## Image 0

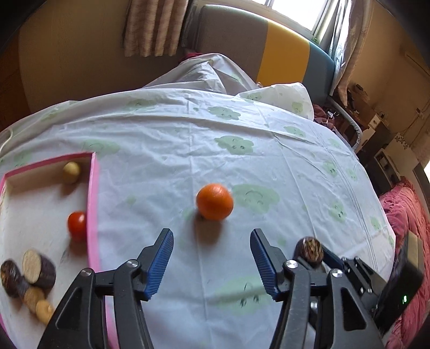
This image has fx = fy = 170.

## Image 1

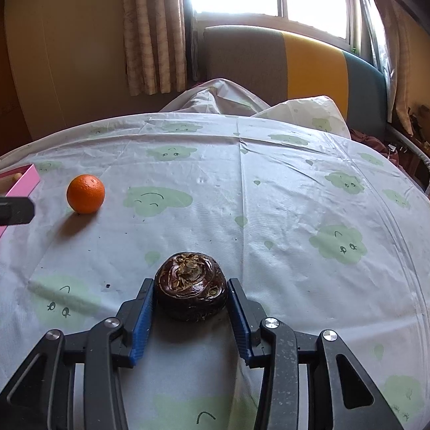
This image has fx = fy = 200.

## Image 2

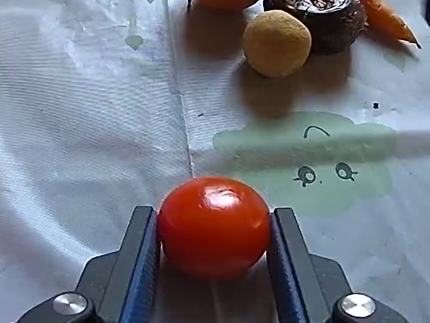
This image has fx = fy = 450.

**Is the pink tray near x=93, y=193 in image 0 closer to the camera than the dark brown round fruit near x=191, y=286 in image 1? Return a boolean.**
false

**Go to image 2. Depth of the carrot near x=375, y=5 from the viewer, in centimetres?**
~19.8 cm

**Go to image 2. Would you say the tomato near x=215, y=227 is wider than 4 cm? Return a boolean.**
false

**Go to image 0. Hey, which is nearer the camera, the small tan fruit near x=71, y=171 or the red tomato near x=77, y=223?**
the red tomato

